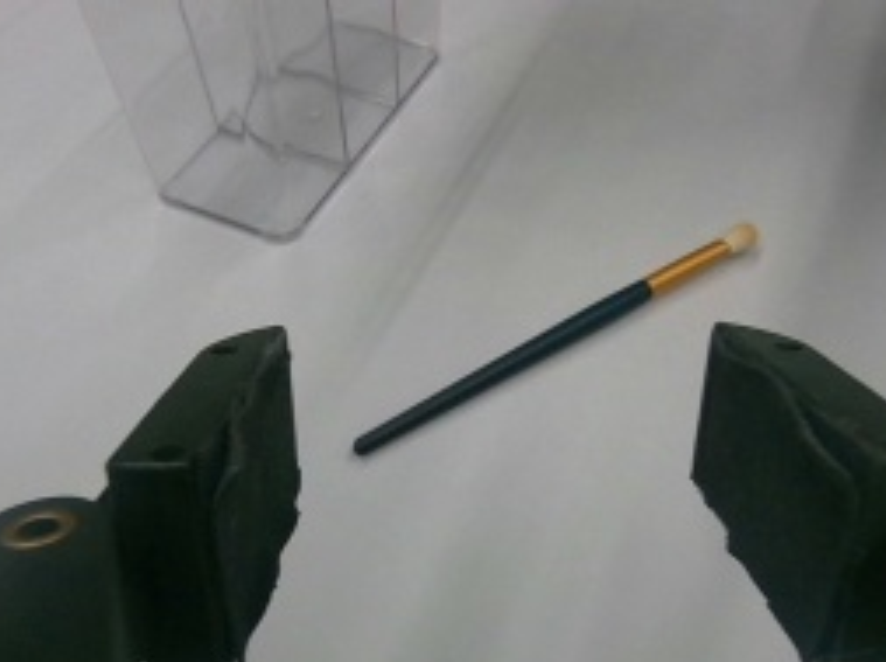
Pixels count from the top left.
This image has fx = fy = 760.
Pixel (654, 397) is 0 millimetres above the work surface.
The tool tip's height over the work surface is 106 millimetres.
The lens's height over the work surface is 196 millimetres.
